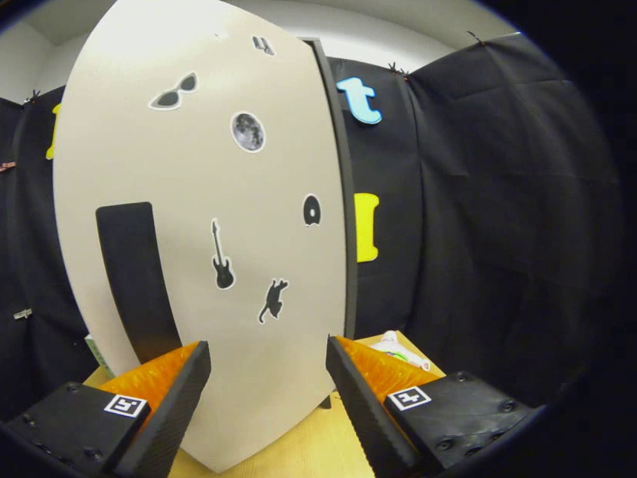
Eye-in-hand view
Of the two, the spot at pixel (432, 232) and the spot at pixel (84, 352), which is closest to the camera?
spot at pixel (84, 352)
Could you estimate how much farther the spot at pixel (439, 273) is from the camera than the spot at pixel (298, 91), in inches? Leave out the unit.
33.1
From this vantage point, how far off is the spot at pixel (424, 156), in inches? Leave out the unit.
45.2
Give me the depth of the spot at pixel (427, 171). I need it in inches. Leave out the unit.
45.3
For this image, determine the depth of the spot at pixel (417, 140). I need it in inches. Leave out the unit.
45.3
